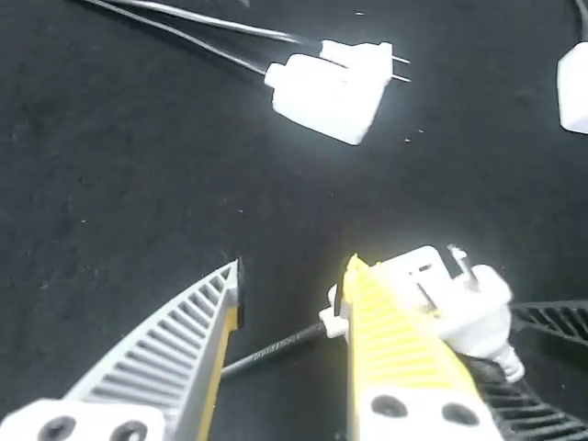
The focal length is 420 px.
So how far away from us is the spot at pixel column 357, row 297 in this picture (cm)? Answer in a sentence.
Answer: The distance between the camera and the spot at pixel column 357, row 297 comes out to 9.6 cm.
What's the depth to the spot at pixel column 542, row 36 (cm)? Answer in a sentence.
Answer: Looking through the camera, the spot at pixel column 542, row 36 is about 25.9 cm away.
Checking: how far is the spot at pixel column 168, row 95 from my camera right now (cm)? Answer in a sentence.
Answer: From the lens, the spot at pixel column 168, row 95 is about 21.0 cm away.
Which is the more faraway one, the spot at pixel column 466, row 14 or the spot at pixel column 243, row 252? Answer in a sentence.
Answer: Given the spot at pixel column 466, row 14 and the spot at pixel column 243, row 252, the farther one from the lens is the spot at pixel column 466, row 14.
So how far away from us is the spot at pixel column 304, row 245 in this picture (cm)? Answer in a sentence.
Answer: From the viewpoint of this photo, the spot at pixel column 304, row 245 is 18.9 cm away.
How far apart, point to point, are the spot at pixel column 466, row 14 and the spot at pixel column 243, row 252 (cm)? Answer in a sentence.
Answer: A string stretched from the spot at pixel column 466, row 14 to the spot at pixel column 243, row 252 would measure 20.4 cm.
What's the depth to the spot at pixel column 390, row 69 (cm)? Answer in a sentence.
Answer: The spot at pixel column 390, row 69 sits 21.3 cm from the camera.
